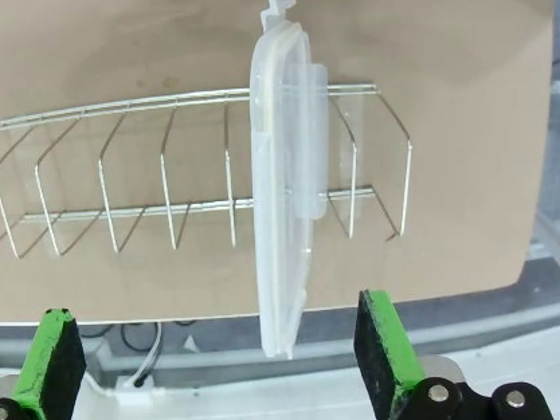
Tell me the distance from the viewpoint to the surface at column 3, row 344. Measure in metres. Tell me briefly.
In this image, the depth of the surface at column 3, row 344 is roughly 1.577 metres.
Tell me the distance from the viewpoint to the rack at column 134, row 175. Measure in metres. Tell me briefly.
In this image, the depth of the rack at column 134, row 175 is roughly 0.379 metres.
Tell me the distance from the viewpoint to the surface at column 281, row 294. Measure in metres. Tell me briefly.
In this image, the depth of the surface at column 281, row 294 is roughly 0.247 metres.
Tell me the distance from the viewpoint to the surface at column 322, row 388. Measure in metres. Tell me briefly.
In this image, the depth of the surface at column 322, row 388 is roughly 1.571 metres.
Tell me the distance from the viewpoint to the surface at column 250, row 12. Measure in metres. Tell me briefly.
In this image, the depth of the surface at column 250, row 12 is roughly 0.330 metres.
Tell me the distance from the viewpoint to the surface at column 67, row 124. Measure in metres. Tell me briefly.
In this image, the depth of the surface at column 67, row 124 is roughly 0.355 metres.
